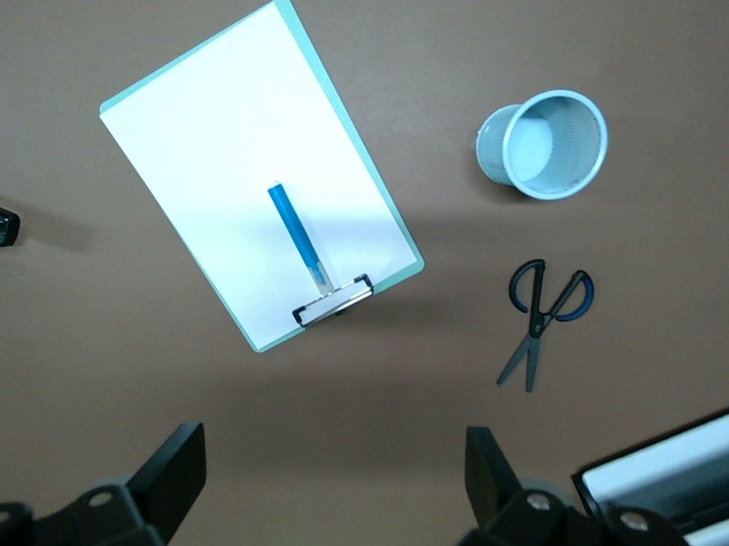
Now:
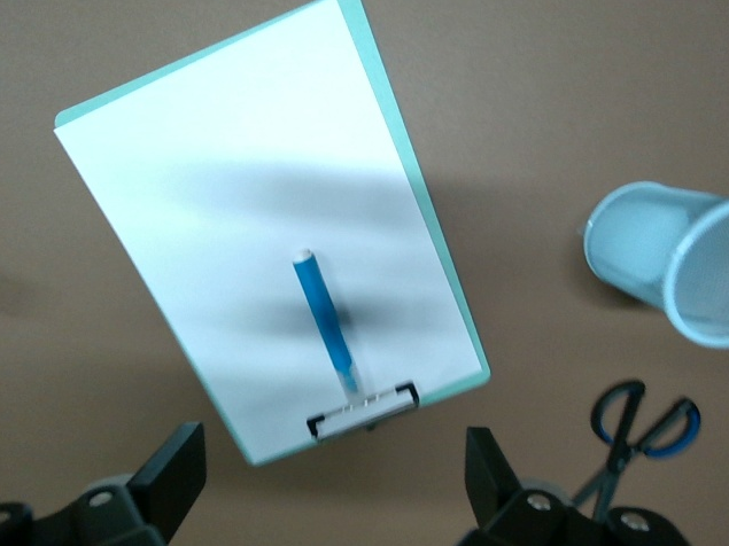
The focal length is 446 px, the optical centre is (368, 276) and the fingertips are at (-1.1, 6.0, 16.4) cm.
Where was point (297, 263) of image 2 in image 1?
[270, 188]
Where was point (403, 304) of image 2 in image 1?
[350, 214]
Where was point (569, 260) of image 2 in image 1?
[469, 170]
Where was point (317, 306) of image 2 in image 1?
[288, 220]
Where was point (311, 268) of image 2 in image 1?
[279, 191]
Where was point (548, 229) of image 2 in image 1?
[449, 148]
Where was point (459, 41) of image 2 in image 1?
[362, 22]
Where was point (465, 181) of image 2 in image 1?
[381, 118]
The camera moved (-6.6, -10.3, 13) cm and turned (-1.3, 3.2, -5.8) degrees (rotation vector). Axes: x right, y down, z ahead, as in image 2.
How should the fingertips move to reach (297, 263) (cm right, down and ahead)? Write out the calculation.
Same point in image 1: (270, 188)
Lens distortion: small
Without the rotation = (270, 188) rotated by (1.3, -3.2, 5.8) degrees = (253, 165)
Parallax in y = 165 - 263 = -98 px
Pixels from centre = 165 - 276 = -111 px
Depth = (focal length * move down - pixels from centre * move ahead) / parallax = (446 * (-10.3) - (-111) * 13) / (-98) = (-4593.8 - (-1443)) / (-98) = -3150.8 / (-98) = 32.2 cm
Right of the camera = (x - centre x) * depth / focal length = (297 - 368) * 32.2 / 446 = -5.1 cm
Down from the camera = (y - centre y) * depth / focal length = (263 - 276) * 32.2 / 446 = -0.9 cm
From the fingertips = (right, down, depth) - fingertips = (-5.1, -0.9, 32.2) - (-1.1, 6.0, 16.4) = (-4.0, -6.9, 15.8) cm
Would closing now pinch that exact spot? no
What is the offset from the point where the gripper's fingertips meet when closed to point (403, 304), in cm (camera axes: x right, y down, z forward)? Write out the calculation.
Same point in image 1: (350, 214)
Lens distortion: small
Without the rotation = (350, 214) rotated by (1.3, -3.2, 5.8) degrees = (332, 201)
Parallax in y = 201 - 304 = -103 px
Pixels from centre = 201 - 276 = -75 px
Depth = (focal length * move down - pixels from centre * move ahead) / parallax = (446 * (-10.3) - (-75) * 13) / (-103) = (-4593.8 - (-975)) / (-103) = -3618.8 / (-103) = 35.1 cm
Right of the camera = (x - centre x) * depth / focal length = (403 - 368) * 35.1 / 446 = 2.8 cm
Down from the camera = (y - centre y) * depth / focal length = (304 - 276) * 35.1 / 446 = 2.2 cm
From the fingertips = (right, down, depth) - fingertips = (2.8, 2.2, 35.1) - (-1.1, 6.0, 16.4) = (3.9, -3.8, 18.7) cm
Would closing now pinch that exact spot? no
